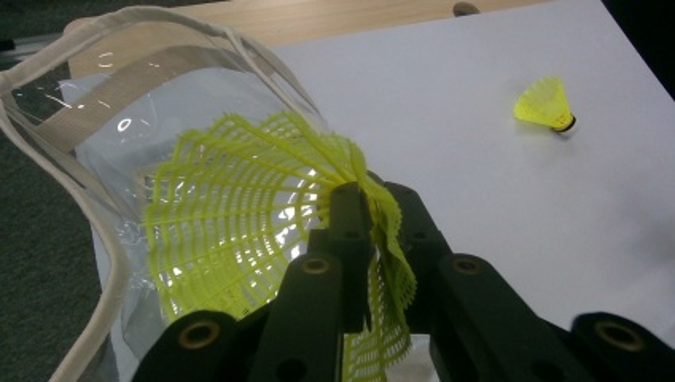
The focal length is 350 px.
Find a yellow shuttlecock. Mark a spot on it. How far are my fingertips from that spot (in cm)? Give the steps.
Where the fingertips would meet: at (367, 213), depth ≈ 11.4 cm
Yellow shuttlecock: at (542, 107), depth ≈ 43.4 cm
Forward = object depth - fingertip depth = 43.4 - 11.4 = 32.0 cm
Right of the fingertips ≈ 24.9 cm
Down from the fingertips ≈ -11.3 cm
Distance = √(forward² + right² + down²) = √(32.0² + 24.9² + (-11.3)²) = 42.1 cm
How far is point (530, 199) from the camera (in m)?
0.425
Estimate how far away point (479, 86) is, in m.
0.470
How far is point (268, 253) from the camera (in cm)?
16.9
